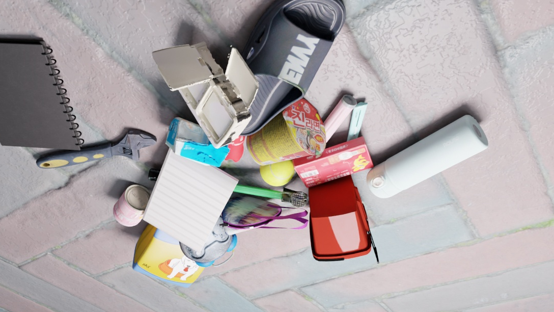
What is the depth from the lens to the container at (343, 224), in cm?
95.0
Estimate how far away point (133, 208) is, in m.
0.987
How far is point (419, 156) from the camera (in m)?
0.798
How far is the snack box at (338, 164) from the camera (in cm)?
86.7
